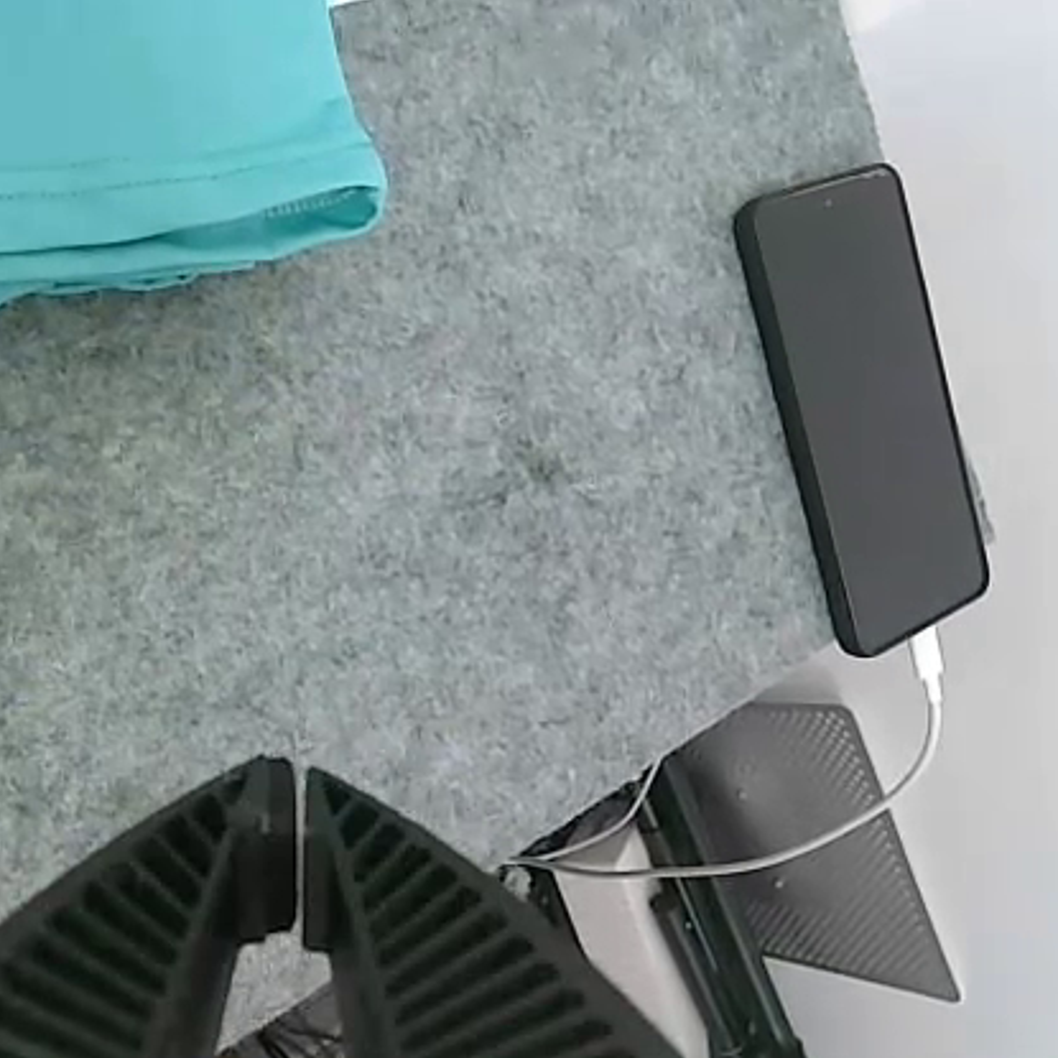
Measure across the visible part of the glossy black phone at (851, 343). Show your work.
Real span ≈ 16.5 cm
Opposite edges: (811, 184), (922, 627)
Apparent span = √((922 - 811)² + (627 - 184)²) = 457 px
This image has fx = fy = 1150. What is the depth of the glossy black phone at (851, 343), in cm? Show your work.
Distance = focal length × real span / apparent span = 1150 × 16.5 / 457 = 41.5 cm
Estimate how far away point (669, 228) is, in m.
0.375
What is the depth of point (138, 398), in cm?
28.7
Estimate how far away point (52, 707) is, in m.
0.275
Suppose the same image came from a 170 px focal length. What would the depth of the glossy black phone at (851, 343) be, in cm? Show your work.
Distance = focal length × real span / apparent span = 170 × 16.5 / 457 = 6.1 cm
